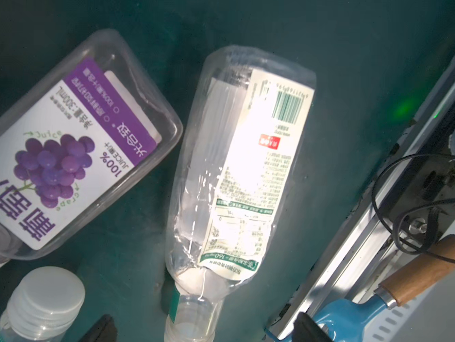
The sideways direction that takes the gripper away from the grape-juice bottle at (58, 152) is right.
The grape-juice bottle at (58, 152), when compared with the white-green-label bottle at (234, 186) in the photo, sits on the left.
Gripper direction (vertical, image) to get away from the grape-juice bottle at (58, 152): down.
